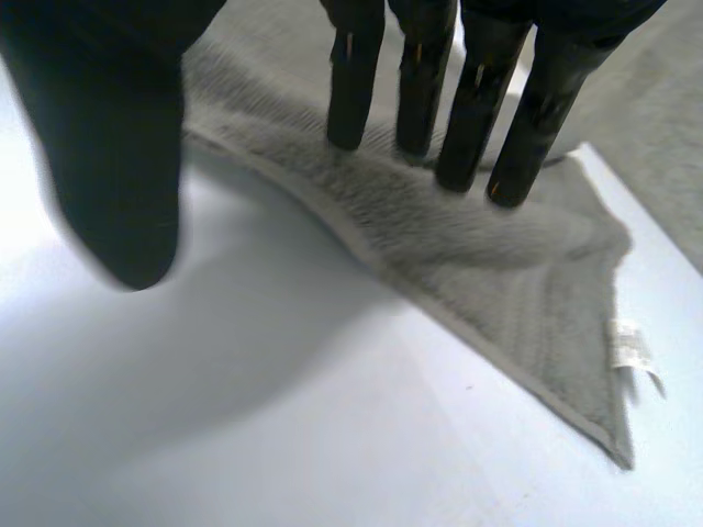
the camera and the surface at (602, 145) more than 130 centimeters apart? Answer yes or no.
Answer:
No.
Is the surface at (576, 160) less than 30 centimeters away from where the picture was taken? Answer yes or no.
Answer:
No.
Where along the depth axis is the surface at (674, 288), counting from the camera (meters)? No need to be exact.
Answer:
It's 0.50 meters away.
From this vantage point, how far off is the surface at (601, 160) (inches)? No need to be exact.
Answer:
About 24 inches.
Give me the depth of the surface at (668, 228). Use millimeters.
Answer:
I'd estimate 564 millimeters.
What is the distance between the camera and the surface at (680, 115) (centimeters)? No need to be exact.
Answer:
About 53 centimeters.
